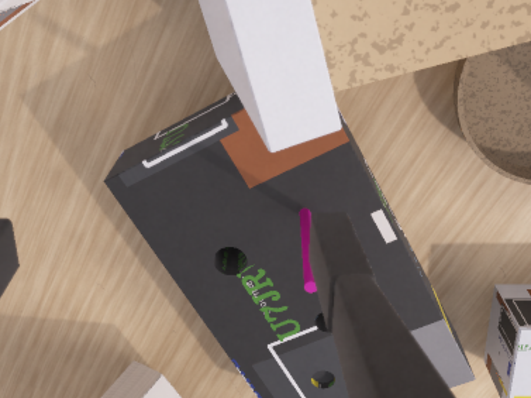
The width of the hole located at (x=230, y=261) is 1.5 cm.
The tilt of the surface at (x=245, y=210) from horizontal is 0°.
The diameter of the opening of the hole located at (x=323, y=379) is 1.2 cm.
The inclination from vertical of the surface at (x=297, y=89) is 78°.
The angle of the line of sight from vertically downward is 28°.
